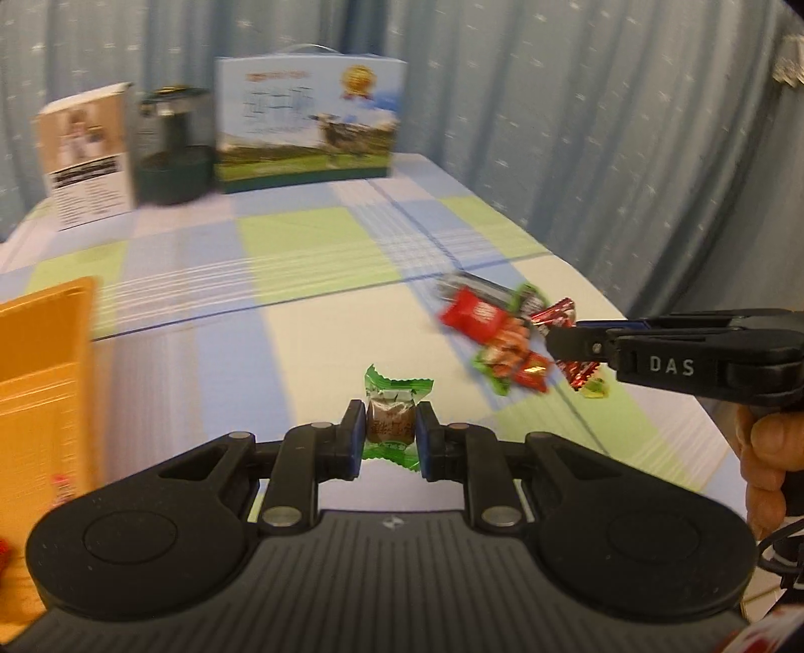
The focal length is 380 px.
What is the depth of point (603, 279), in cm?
107.1
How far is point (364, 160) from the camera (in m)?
0.566
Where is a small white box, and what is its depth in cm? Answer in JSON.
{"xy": [90, 184], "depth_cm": 37.5}
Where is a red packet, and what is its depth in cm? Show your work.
Location: (470, 316)
Edges: (452, 304), (497, 331)
Apparent size = sqrt((497 - 452)^2 + (331 - 304)^2) = 52 px
Real size ≈ 4.7 cm
Distance = focal length * real size / apparent size = 380 * 4.7 / 52 = 34.3 cm
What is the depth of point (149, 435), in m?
0.218
